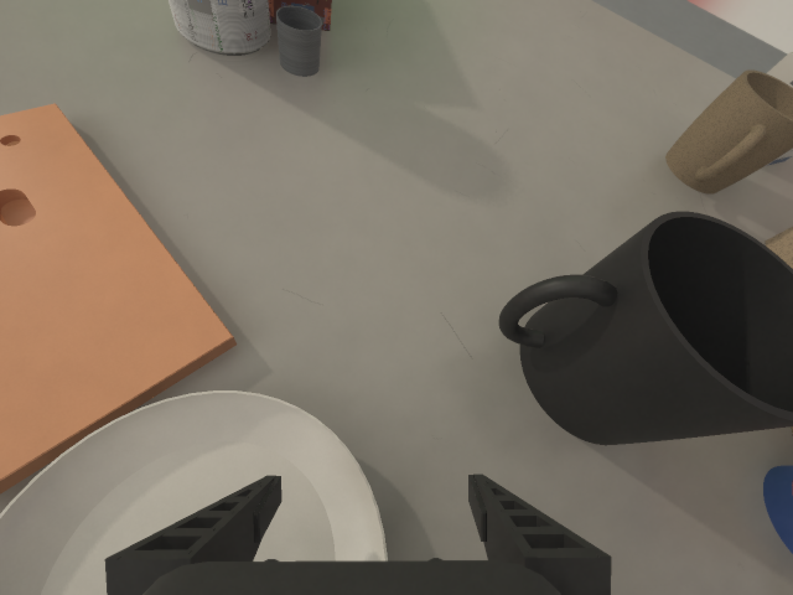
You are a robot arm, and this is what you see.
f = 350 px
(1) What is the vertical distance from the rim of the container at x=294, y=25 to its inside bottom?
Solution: Approximately 30 mm.
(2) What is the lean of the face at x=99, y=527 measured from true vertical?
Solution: Approximately 90 deg.
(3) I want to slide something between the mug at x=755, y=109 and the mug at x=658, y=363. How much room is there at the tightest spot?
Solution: Approximately 186 mm.
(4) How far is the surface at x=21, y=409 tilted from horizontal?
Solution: Approximately 0 deg.
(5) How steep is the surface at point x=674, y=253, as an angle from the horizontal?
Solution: Approximately 90 deg.
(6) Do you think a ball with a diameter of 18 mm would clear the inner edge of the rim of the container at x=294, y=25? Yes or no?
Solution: Yes.
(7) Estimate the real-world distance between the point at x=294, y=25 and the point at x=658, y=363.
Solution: Approximately 350 mm.
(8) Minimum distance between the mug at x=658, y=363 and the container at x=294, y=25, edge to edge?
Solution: Approximately 258 mm.
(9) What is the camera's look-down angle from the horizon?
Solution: Approximately 59 deg.
